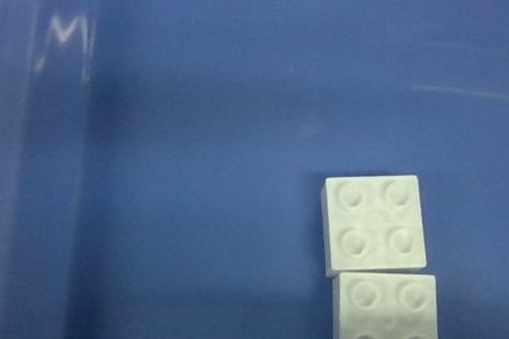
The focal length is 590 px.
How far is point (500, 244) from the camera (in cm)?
24.2
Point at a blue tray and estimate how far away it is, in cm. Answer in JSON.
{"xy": [208, 53], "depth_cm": 25.3}
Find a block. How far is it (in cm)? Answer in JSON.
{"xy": [385, 313], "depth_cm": 21.7}
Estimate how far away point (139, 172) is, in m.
0.237
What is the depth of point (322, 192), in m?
0.237
